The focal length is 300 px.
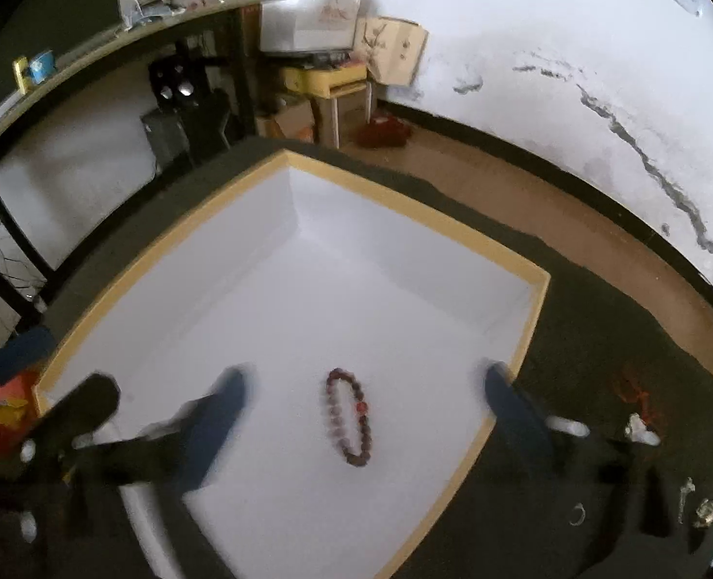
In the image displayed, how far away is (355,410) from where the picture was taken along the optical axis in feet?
0.73

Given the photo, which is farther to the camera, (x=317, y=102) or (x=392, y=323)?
(x=317, y=102)

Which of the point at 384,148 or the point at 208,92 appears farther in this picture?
the point at 384,148

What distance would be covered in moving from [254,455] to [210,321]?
0.14 meters

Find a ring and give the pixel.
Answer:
(577, 515)

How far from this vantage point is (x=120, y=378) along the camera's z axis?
198 mm

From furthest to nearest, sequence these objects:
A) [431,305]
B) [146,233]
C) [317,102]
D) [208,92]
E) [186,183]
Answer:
[317,102] > [208,92] > [186,183] > [146,233] > [431,305]

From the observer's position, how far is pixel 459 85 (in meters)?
1.12

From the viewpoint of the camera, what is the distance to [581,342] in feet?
0.83

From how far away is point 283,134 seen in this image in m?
0.98

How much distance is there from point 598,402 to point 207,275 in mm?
405

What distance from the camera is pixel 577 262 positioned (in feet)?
2.99

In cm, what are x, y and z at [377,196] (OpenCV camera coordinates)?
(1.5, -7.1, 21.8)

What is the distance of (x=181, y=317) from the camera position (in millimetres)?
242

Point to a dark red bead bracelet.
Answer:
(348,417)

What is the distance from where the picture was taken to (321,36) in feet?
2.98

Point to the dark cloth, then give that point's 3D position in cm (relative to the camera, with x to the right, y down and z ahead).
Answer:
[608, 317], at (30.8, 3.6, 26.7)

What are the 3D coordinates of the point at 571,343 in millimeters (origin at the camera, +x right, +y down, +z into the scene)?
(228, 59, 252)

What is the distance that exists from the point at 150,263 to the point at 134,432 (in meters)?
0.16

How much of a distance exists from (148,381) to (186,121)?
0.86 metres
